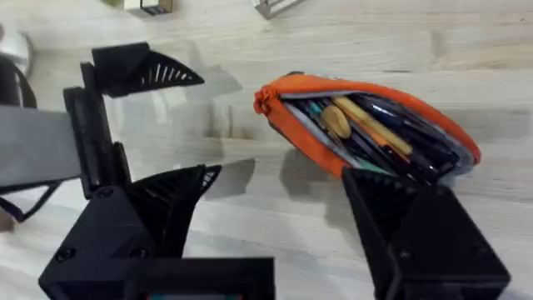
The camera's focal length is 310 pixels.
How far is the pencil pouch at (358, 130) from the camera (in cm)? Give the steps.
Real size ~ 21.1 cm
Edges: (267, 117), (478, 148)
Apparent size = sqrt((478 - 267)**2 + (148 - 117)**2) = 213 px
Distance from the camera = focal length * real size / apparent size = 310 * 21.1 / 213 = 30.7 cm
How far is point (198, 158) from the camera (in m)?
0.44
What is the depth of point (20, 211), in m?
0.30
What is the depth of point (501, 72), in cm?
31.9
